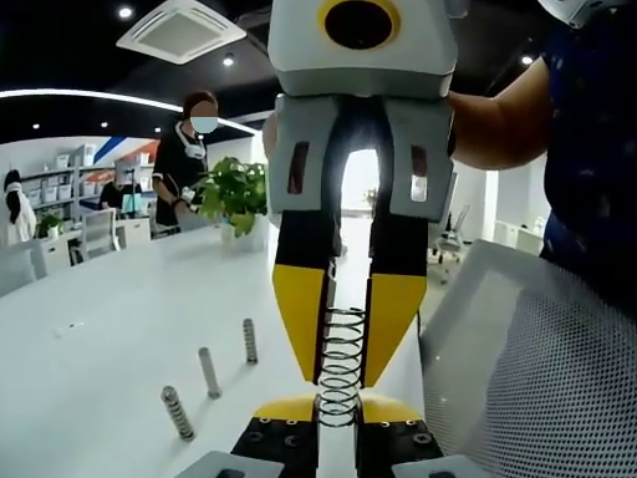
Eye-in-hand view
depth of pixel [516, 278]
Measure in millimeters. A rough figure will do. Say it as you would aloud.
Two hundred seventeen millimetres

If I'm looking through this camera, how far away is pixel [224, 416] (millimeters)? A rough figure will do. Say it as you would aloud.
Two hundred millimetres

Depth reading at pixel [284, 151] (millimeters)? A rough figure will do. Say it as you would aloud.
One hundred eleven millimetres

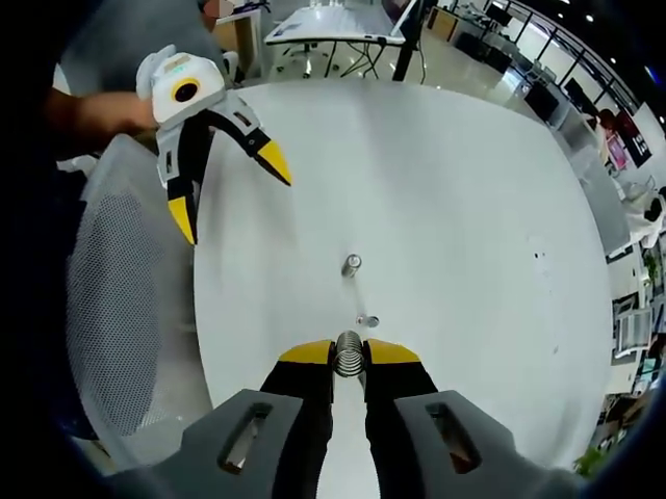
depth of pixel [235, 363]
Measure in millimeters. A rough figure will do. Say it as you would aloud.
Two hundred twenty-one millimetres

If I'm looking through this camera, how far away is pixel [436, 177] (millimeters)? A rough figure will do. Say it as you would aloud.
Three hundred thirty-seven millimetres

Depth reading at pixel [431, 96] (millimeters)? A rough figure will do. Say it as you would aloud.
Four hundred thirty-six millimetres

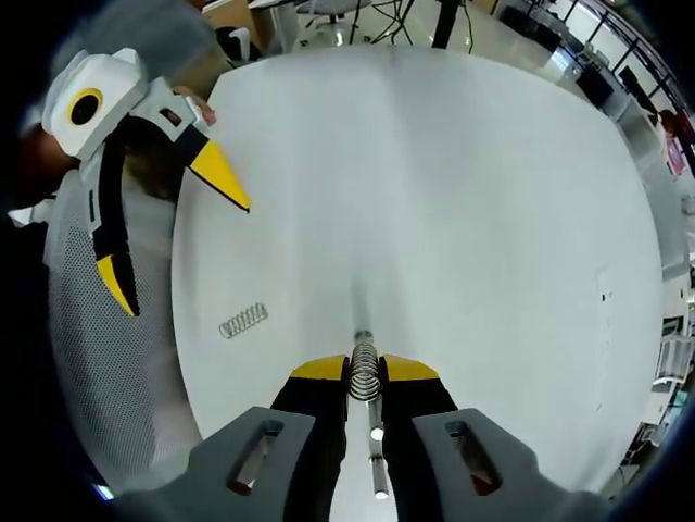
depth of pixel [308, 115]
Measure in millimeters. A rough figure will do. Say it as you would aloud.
Two hundred thirty-nine millimetres

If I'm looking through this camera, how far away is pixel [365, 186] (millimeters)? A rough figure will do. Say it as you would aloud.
Two hundred seventeen millimetres

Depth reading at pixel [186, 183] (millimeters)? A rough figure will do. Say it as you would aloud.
Two hundred twenty-four millimetres

